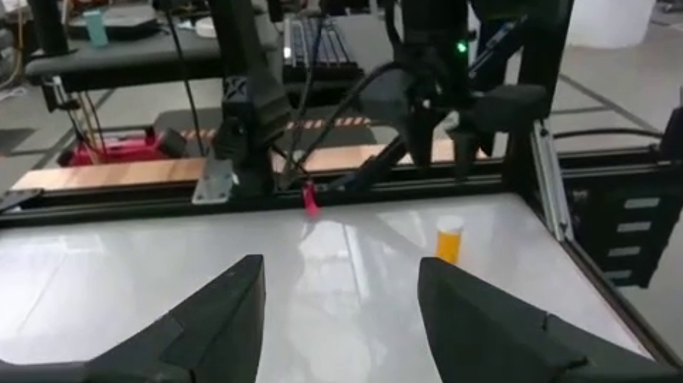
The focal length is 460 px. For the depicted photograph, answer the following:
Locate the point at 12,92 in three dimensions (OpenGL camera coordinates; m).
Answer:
(-2.759, 0.831, -3.582)

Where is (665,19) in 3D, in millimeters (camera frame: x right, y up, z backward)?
(2926, 1569, -4403)

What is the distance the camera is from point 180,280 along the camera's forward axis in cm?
49.9

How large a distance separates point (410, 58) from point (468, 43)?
5.3cm

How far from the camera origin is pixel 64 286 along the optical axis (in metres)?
0.493

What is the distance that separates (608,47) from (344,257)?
13.713ft

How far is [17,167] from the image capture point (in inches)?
98.45

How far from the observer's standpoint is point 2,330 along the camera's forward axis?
437mm

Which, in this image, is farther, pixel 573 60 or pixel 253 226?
pixel 573 60

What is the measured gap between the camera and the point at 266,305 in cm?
46.8

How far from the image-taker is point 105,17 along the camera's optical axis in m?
0.938

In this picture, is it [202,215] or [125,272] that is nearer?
[125,272]

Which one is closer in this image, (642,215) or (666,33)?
(642,215)

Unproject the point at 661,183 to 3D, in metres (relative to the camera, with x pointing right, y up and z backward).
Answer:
(0.433, 0.012, -0.659)

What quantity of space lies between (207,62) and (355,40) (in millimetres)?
380

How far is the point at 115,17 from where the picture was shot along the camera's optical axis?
3.100 feet

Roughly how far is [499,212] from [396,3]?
0.305 m

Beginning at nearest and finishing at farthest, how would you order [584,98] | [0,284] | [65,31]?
[0,284] → [65,31] → [584,98]

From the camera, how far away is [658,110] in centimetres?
283.8

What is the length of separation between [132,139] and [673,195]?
1.651 m

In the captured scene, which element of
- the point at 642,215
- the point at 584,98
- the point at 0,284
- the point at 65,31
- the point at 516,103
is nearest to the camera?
the point at 516,103

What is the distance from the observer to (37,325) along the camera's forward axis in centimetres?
44.2

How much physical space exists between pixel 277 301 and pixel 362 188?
8.43 inches
